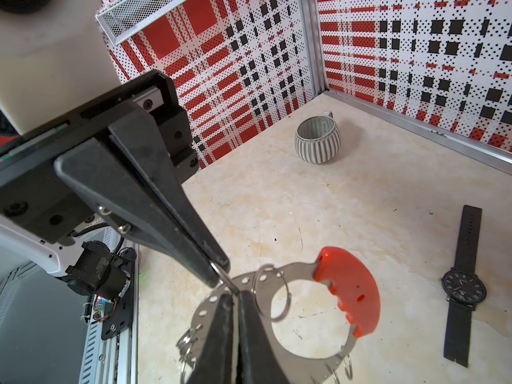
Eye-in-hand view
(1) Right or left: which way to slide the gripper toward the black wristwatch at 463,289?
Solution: right
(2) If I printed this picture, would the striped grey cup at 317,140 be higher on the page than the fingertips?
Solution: yes
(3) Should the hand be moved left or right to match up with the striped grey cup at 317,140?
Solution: right
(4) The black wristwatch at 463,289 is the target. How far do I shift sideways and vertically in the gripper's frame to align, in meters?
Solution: right 0.303, down 0.149
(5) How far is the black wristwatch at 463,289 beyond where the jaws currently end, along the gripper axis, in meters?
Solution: 0.137
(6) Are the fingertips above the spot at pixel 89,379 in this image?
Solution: yes
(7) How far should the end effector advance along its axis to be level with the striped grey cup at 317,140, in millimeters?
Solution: 402
